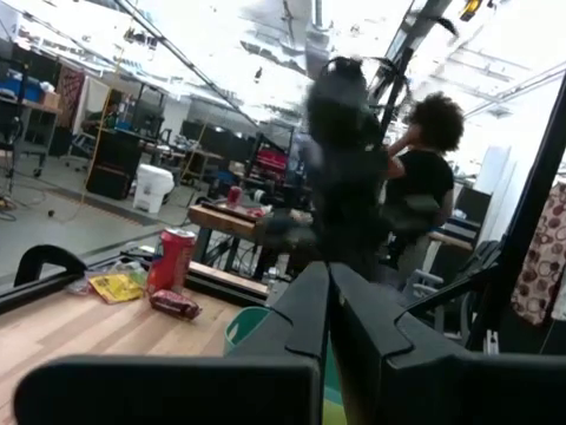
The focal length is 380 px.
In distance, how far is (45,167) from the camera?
555.1 centimetres

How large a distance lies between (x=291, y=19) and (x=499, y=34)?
2.22 metres

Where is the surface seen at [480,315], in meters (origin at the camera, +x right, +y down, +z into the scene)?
(0.388, 0.203, 0.732)

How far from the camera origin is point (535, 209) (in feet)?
2.31

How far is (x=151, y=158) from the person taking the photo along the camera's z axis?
5420 millimetres

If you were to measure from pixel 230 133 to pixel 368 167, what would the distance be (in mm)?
5191

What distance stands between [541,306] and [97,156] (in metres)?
5.48

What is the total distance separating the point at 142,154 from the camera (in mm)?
5395

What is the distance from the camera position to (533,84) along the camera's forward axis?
4096 mm

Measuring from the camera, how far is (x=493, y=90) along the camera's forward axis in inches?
175.76

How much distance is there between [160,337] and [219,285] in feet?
0.87

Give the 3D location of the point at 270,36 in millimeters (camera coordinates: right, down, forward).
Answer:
(-155, -2272, 4934)

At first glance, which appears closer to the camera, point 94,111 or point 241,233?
point 241,233

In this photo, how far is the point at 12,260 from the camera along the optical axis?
2.73 metres

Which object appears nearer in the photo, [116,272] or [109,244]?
[116,272]

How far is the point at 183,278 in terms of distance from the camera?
2.302 feet

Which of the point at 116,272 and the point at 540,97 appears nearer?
the point at 116,272
